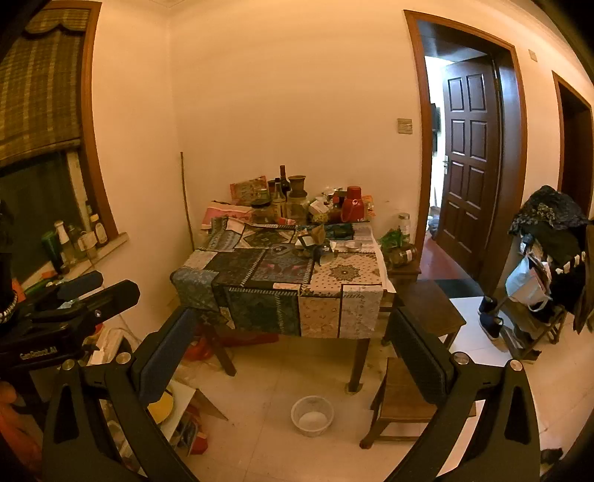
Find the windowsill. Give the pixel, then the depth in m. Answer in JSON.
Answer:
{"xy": [110, 248], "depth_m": 0.841}

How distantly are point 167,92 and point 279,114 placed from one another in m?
0.769

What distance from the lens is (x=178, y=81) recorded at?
41.24 inches

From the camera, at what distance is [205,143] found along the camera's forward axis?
122.4cm

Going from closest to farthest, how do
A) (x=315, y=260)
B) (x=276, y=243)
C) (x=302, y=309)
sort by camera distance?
(x=302, y=309)
(x=315, y=260)
(x=276, y=243)

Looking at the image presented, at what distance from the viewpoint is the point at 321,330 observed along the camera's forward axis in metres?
0.707

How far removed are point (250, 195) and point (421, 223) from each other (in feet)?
3.324

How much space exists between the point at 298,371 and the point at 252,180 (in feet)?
3.597

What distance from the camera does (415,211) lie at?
1166 mm

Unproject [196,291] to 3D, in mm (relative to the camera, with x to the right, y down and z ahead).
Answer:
(-334, 166, 742)

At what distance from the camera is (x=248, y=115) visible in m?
1.108

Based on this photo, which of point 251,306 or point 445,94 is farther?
point 445,94

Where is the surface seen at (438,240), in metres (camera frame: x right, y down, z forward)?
(1.557, -0.042, 2.042)

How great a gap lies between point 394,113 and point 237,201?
1.001 metres

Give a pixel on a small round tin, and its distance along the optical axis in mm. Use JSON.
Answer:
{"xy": [353, 246], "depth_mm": 850}

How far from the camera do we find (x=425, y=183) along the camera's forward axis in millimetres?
1073

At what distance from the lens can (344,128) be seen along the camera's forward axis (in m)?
1.053

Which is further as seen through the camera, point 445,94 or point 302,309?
point 445,94

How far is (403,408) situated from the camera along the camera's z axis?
0.481m
